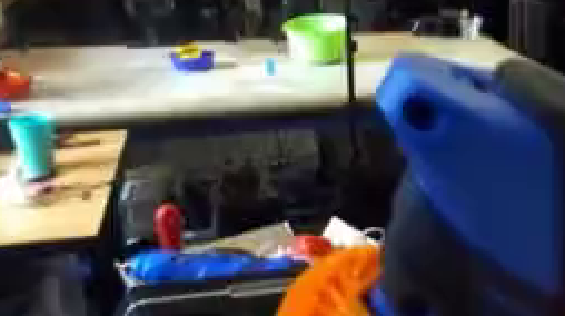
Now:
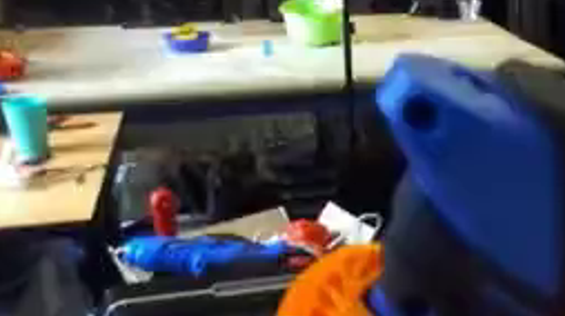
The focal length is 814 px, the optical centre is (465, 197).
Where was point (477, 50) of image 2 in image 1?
[476, 60]
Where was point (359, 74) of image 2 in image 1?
[361, 91]
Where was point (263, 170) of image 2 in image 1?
[266, 187]
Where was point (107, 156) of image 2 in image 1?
[113, 174]
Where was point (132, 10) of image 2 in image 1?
[136, 29]
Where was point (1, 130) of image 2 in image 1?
[7, 148]
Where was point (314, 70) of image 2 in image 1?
[317, 87]
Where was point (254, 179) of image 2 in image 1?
[257, 196]
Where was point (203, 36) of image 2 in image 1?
[207, 55]
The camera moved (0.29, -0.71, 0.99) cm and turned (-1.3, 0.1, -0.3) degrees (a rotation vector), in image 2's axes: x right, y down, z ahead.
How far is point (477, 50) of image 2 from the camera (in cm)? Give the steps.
In image 1: (476, 60)
Lens distortion: small
With the camera's turn undone = (476, 60) rotated by (1.3, -0.1, 0.3) degrees = (475, 41)
Disparity in y = 41 − 50 = -9 px, too small to triangulate
Depth ≈ 253.8 cm
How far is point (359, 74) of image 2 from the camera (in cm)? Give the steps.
In image 1: (361, 91)
Lens distortion: small
With the camera's turn undone = (361, 91) rotated by (1.3, -0.1, 0.3) degrees = (360, 72)
Disparity in y = 72 − 74 = -2 px, too small to triangulate
Depth ≈ 228.7 cm
